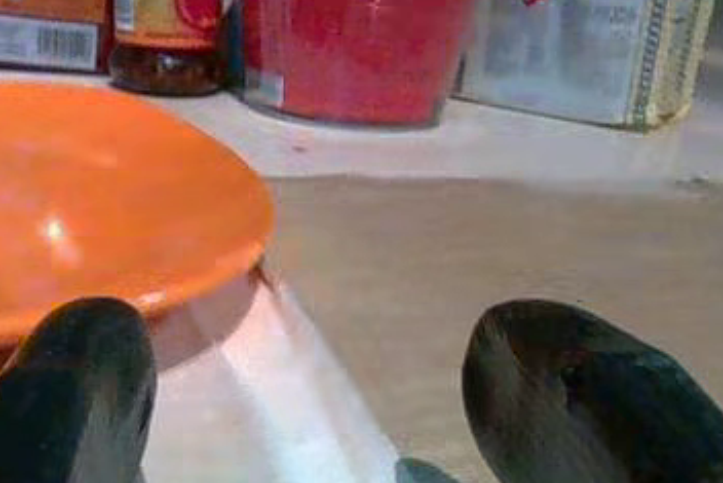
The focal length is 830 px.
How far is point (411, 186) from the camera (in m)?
0.292
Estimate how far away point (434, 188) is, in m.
0.291
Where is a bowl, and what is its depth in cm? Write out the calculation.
Location: (356, 17)
Endpoints: (243, 21), (469, 36)
Size in pixels = sqrt((469 - 243)^2 + (36 - 21)^2) = 226 px
Real size ≈ 10.6 cm
Distance = focal length * real size / size in pixels = 830 * 10.6 / 226 = 38.9 cm
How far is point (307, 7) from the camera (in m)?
0.366
